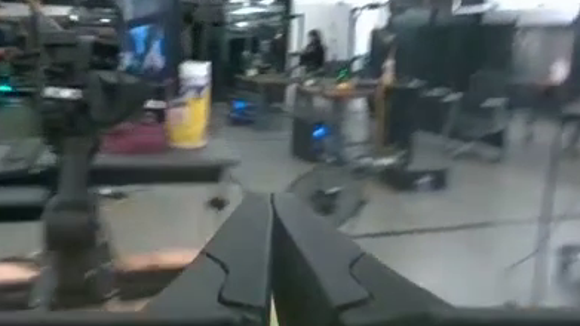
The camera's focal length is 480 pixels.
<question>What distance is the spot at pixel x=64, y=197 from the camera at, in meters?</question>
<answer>Depth: 0.671 m.</answer>
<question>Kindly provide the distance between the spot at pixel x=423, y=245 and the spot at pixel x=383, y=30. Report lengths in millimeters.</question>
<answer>Around 2910 mm, point to point.</answer>
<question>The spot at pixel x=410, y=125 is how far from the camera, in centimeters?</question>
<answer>Approximately 526.5 cm.</answer>
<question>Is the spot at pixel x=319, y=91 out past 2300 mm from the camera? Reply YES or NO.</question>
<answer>YES</answer>
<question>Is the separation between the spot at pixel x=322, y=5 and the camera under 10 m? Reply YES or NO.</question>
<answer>YES</answer>
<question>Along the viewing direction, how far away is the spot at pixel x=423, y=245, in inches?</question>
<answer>Maybe 136.7 in.</answer>
